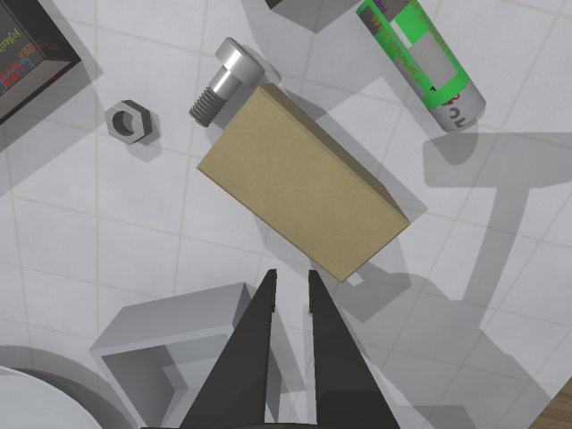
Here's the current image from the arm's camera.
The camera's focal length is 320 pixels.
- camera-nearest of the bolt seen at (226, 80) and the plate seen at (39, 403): bolt
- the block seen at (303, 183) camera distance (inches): 5.0
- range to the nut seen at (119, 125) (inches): 6.8
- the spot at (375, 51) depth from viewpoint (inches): 6.1
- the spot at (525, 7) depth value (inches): 5.7
